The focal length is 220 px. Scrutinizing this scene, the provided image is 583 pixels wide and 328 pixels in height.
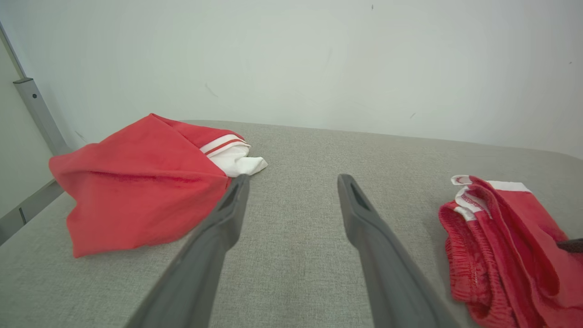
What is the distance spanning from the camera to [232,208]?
0.277 ft

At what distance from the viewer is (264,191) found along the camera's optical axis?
0.27 meters

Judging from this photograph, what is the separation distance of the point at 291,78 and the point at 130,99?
448 mm

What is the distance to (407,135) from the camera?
63.7 cm

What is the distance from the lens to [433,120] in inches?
24.08

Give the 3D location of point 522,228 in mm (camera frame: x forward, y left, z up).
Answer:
(167, -185, -57)

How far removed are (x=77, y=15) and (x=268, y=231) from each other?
694mm

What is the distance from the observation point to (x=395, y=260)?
0.06 m

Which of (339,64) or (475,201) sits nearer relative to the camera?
(475,201)

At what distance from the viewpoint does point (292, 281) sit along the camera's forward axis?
0.619 feet

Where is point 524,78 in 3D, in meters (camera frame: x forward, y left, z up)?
(0.545, -0.614, 0.206)

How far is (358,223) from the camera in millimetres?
77

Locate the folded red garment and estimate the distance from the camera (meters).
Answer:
(501, 246), 0.171 meters

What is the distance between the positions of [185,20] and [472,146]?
68.9 centimetres

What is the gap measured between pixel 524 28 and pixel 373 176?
58.2cm

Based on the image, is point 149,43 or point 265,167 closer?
point 265,167

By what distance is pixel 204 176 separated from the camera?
22.3 cm

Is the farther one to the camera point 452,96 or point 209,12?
point 452,96
